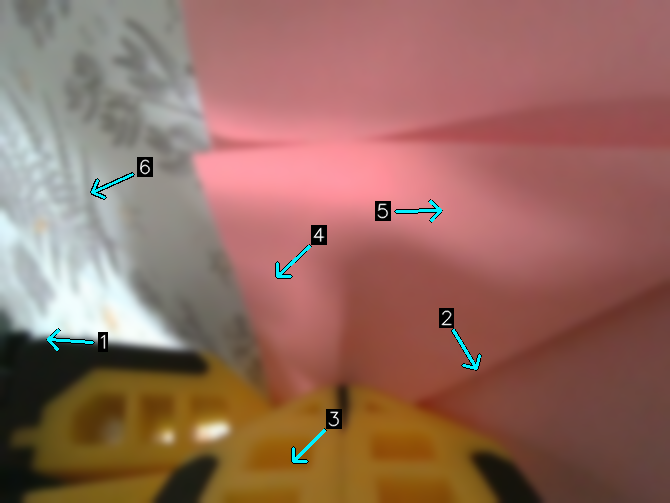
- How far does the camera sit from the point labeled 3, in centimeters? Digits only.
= 7.2
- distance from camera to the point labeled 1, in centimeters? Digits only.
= 8.7
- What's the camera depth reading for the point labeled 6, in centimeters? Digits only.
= 14.8
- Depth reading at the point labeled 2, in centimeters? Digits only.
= 6.9
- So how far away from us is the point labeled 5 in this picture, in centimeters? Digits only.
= 6.4
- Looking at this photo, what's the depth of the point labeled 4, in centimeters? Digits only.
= 9.5
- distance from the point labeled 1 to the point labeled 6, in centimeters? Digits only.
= 7.9
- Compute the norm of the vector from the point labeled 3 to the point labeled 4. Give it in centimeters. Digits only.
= 3.9
